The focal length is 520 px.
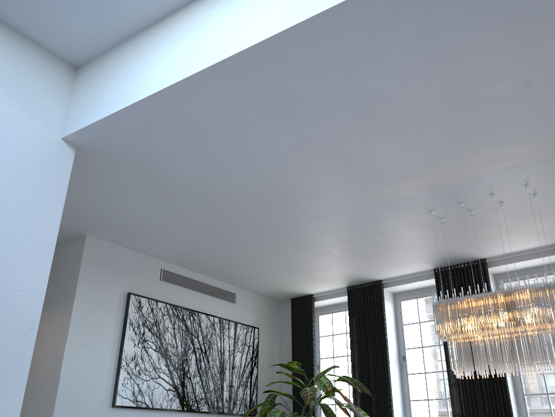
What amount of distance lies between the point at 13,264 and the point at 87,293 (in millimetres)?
2390

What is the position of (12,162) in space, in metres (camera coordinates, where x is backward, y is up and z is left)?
(-3.76, 0.33, 1.90)

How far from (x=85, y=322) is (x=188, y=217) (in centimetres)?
165

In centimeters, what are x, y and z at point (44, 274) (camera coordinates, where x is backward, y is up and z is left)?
(-378, -47, 167)

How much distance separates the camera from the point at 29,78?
4018 millimetres

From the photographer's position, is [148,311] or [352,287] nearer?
[148,311]

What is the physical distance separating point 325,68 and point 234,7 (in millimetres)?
731

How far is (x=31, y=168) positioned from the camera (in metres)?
3.87

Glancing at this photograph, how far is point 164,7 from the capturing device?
12.3 ft

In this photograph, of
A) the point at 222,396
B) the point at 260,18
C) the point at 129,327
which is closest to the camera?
the point at 260,18

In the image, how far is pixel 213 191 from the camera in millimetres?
4991

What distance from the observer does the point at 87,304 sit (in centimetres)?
588

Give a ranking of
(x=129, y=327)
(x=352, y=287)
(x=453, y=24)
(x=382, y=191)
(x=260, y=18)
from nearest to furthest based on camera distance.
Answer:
(x=453, y=24)
(x=260, y=18)
(x=382, y=191)
(x=129, y=327)
(x=352, y=287)

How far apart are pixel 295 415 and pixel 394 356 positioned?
5.47 feet

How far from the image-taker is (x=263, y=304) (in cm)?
857

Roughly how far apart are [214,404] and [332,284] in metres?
2.38

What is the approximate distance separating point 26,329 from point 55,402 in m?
2.15

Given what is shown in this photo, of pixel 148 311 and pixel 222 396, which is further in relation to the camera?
pixel 222 396

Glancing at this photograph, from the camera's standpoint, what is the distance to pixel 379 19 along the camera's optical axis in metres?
2.90

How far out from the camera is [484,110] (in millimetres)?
3713

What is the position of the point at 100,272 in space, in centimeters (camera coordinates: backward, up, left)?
(-610, -74, 206)

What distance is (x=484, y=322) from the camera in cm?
462
